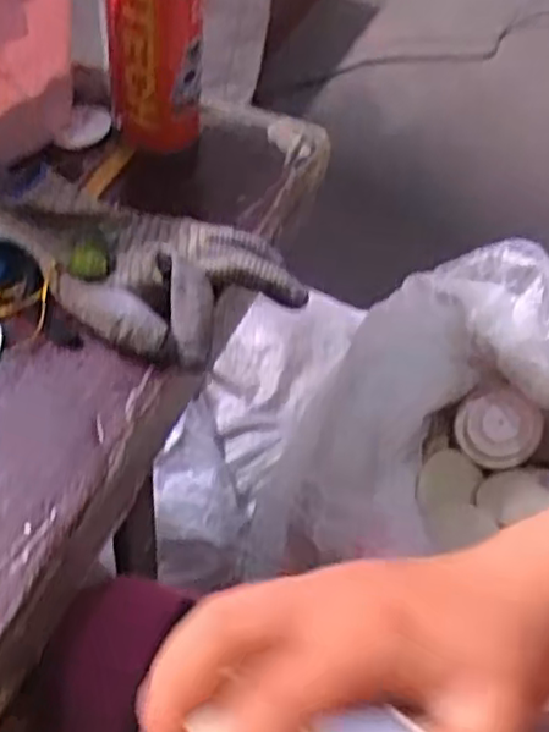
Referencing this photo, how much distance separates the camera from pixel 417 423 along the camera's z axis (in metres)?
0.738

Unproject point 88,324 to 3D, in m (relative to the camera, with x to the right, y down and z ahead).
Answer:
(-0.111, -0.024, 0.492)

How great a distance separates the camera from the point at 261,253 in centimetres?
53.2

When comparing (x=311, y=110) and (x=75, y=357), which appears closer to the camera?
(x=75, y=357)

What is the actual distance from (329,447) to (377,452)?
0.149ft

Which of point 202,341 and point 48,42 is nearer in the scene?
point 202,341

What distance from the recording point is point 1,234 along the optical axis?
513 mm

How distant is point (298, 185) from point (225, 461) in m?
0.397

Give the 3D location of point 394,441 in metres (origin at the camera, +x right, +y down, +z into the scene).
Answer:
(0.105, 0.068, 0.726)

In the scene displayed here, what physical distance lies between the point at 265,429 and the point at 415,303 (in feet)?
0.837

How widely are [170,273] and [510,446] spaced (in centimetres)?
43.6

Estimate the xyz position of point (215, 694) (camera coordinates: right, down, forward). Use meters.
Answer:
(-0.017, 0.098, 0.236)

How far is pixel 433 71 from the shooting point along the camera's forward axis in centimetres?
175.5

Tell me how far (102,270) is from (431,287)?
0.351 meters

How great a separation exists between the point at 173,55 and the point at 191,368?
225 mm

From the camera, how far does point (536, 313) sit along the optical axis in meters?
0.706

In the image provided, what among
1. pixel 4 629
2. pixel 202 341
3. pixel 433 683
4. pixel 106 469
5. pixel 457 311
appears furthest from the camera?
pixel 457 311

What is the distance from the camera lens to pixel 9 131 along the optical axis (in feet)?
1.919

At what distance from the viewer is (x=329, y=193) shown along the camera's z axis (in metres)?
1.798

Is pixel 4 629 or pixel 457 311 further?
pixel 457 311

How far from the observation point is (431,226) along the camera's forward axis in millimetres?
1884

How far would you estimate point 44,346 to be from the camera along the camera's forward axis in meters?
0.489

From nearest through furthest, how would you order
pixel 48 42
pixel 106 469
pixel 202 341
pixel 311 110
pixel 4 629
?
pixel 4 629 < pixel 106 469 < pixel 202 341 < pixel 48 42 < pixel 311 110
